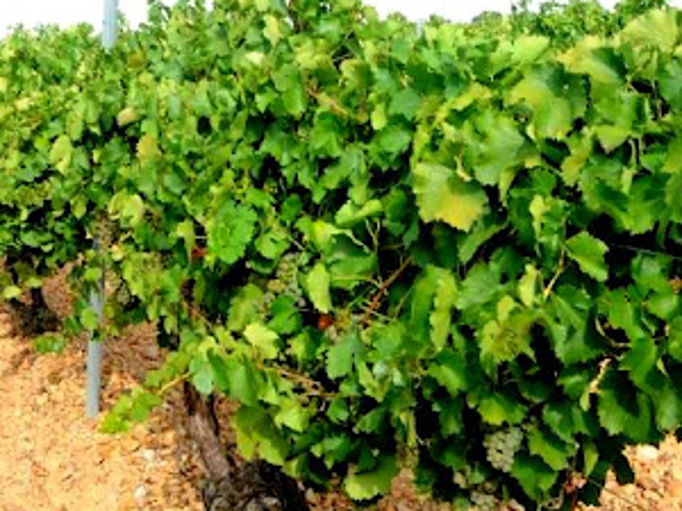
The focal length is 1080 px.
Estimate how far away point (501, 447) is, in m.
2.939
